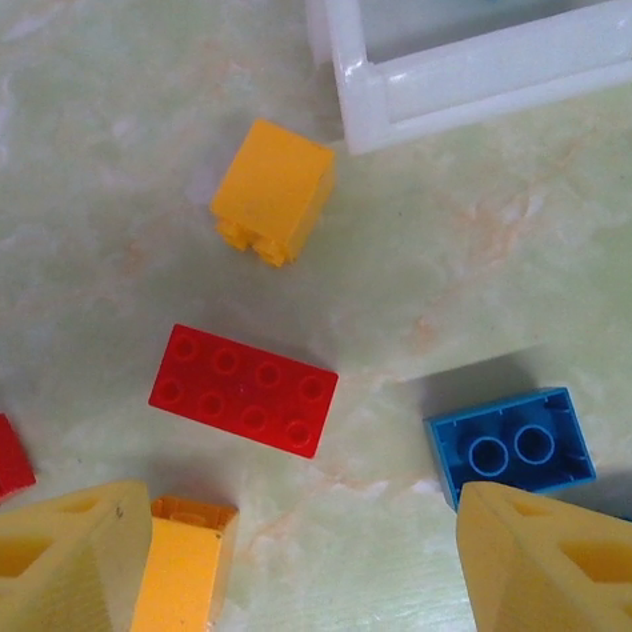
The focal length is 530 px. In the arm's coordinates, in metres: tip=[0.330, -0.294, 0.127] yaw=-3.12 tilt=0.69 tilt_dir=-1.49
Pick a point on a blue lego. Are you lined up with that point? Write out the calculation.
Blue lego: at (520, 442)
Where the gripper would land if it went straight down: (315, 443)
Error right in the picture ≈ 0.072 m
Error up in the picture ≈ 0.001 m
Picture right, in the arm's axes = (cos(yaw), sin(yaw)) = (cos(-3.12), sin(-3.12)) = (-1.000, -0.022)
Picture up, in the arm's axes = (-sin(yaw), cos(yaw)) = (0.022, -1.000)
Move = error right · picture right + error up · picture up = 0.072 · (-1.000, -0.022) + 0.001 · (0.022, -1.000) = (-0.072, -0.003) m
Target = tip + move = (0.330, -0.294) + (-0.072, -0.003) = (0.258, -0.297) m
Distance to move = √((-0.072)² + (-0.003)²) = 0.072 m
Lined up (within 0.02 m)? 0.072 ≥ 0.02, so no
